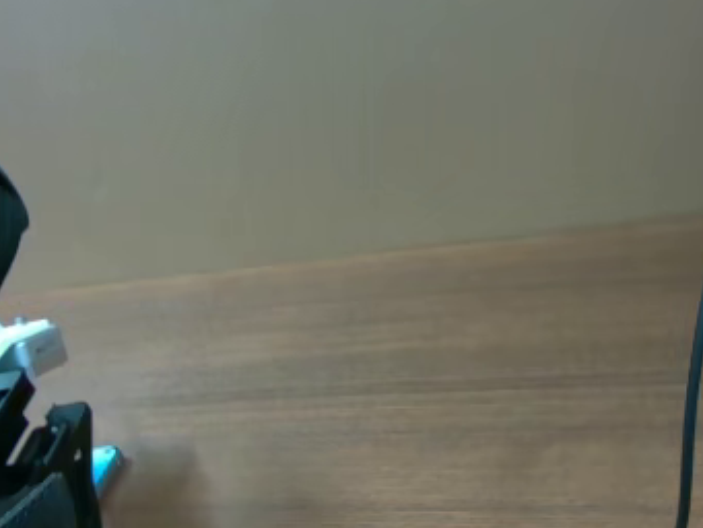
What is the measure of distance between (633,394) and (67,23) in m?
0.570

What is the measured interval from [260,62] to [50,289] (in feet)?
1.197

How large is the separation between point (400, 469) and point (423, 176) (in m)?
0.312

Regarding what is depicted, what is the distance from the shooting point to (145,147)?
2.176 ft

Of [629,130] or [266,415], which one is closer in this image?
[266,415]

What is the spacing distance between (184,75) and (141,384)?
28.1 centimetres

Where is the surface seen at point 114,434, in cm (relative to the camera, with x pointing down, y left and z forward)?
(11.8, 16.3, 47.2)

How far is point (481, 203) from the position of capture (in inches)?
24.01

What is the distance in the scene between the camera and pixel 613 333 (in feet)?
1.423

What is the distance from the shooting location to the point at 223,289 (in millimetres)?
651

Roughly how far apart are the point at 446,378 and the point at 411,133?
0.820 ft

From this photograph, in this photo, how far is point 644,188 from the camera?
56.7 cm

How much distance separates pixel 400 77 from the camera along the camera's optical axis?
576 mm

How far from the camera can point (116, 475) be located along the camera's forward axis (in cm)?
42.8

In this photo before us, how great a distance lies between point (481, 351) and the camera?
454mm

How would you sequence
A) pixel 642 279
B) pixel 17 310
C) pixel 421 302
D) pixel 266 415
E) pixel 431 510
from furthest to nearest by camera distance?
1. pixel 17 310
2. pixel 421 302
3. pixel 642 279
4. pixel 266 415
5. pixel 431 510

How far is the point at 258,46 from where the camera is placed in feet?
1.946

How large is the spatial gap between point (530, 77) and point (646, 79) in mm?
93

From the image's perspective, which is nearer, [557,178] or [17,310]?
[557,178]

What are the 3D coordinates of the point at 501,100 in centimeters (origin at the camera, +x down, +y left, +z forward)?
(-13.9, -12.9, 56.4)

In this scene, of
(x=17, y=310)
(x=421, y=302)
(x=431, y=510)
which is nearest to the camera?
(x=431, y=510)

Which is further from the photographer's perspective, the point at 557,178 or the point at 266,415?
the point at 557,178

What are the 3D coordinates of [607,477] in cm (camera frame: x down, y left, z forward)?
(10.8, -12.9, 32.7)
